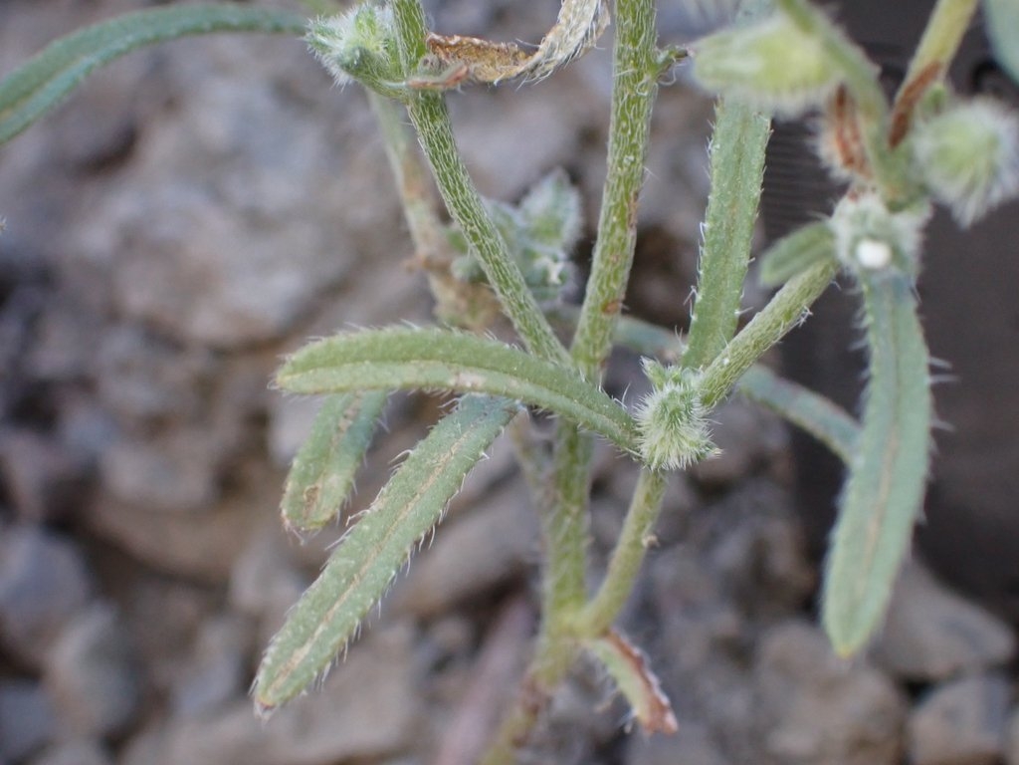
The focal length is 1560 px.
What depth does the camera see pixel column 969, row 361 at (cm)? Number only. 10.8
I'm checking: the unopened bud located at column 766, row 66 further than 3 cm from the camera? Yes
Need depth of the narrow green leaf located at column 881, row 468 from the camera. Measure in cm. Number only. 6.3
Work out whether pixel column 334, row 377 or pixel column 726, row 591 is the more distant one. pixel column 726, row 591
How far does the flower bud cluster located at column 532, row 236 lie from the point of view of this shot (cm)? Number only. 8.7
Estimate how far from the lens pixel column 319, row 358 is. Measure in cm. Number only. 6.7
